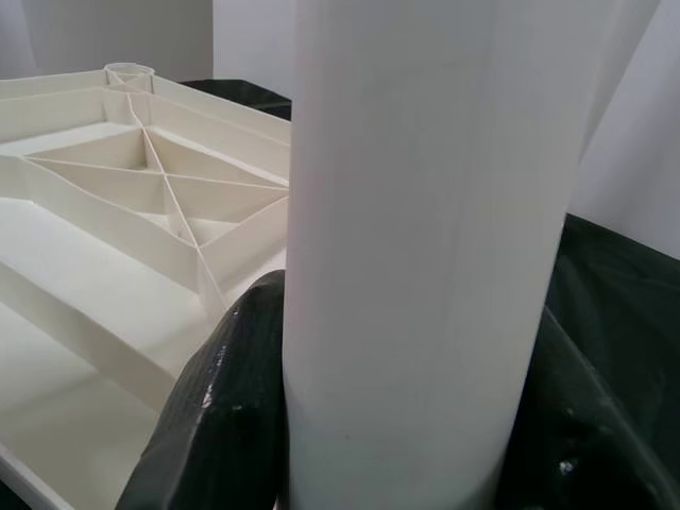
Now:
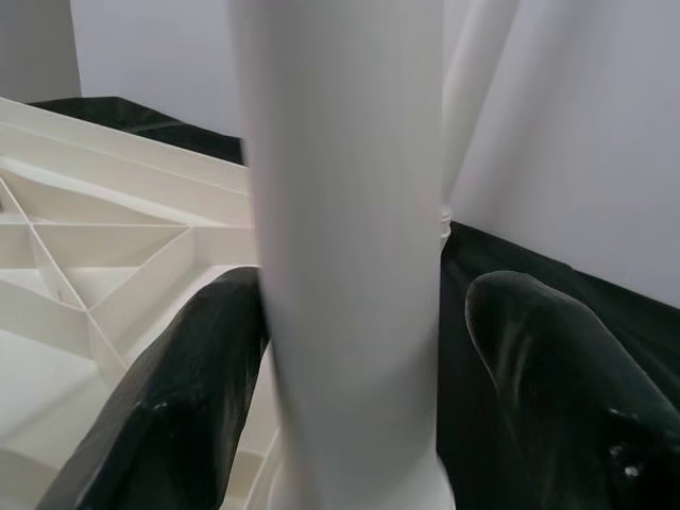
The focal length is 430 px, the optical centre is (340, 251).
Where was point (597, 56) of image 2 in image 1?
out of view
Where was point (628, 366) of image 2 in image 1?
on the gripper
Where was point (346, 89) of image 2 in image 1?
out of view
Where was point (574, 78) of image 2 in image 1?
out of view
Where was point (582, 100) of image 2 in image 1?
out of view
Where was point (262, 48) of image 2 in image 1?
out of view
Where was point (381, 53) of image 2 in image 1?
out of view
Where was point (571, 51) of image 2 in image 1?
out of view
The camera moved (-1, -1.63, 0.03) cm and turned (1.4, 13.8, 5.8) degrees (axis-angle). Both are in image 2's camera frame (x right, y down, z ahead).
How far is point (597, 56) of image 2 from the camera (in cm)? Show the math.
In image 1: out of view, so can't triangulate
Depth ≈ 37.2 cm
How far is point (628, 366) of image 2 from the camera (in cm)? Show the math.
In image 1: it moves with the camera, so can't triangulate
Depth ≈ 6.2 cm
